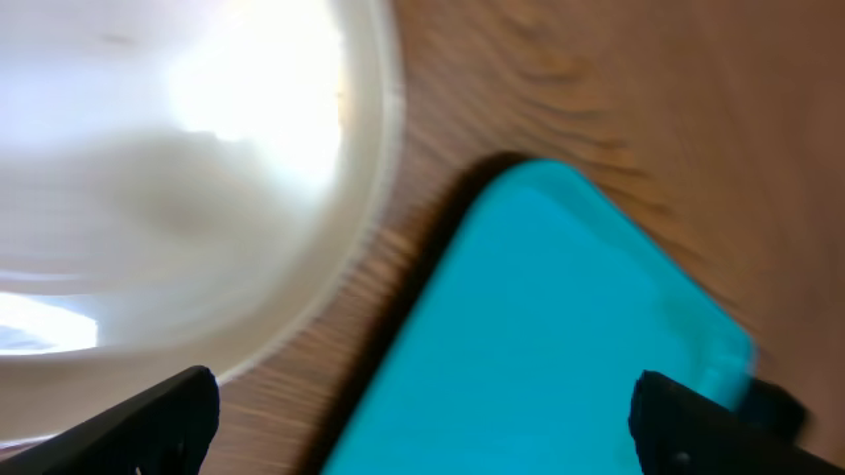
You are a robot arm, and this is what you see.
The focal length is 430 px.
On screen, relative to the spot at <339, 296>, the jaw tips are lower.
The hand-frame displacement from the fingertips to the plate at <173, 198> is 83 mm to the left, 22 mm up and 63 mm forward.
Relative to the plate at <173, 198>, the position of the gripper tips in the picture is lower.
